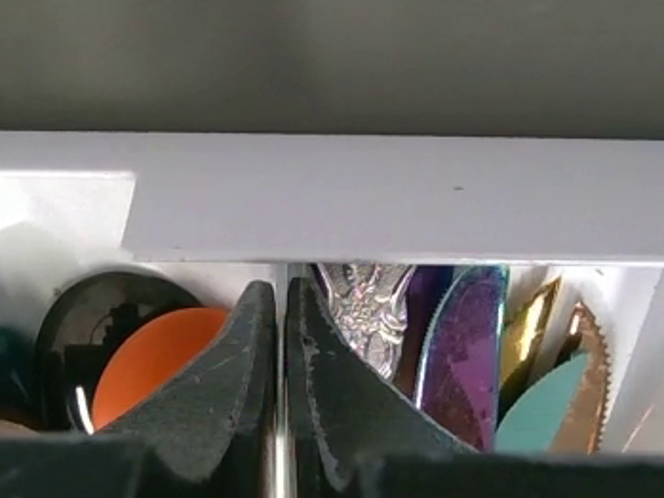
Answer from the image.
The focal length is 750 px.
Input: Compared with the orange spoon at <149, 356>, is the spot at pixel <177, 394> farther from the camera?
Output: no
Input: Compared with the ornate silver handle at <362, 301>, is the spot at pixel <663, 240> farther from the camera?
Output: no
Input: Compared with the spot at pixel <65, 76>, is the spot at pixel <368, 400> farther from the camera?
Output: no
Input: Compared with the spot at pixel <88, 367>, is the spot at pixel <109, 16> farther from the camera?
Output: no
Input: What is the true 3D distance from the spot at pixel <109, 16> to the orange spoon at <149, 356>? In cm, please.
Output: 6.4 cm
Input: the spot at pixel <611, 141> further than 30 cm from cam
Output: no
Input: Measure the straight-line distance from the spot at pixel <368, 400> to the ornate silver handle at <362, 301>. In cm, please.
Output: 5.7 cm
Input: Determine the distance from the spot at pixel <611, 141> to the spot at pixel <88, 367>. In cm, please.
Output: 11.2 cm
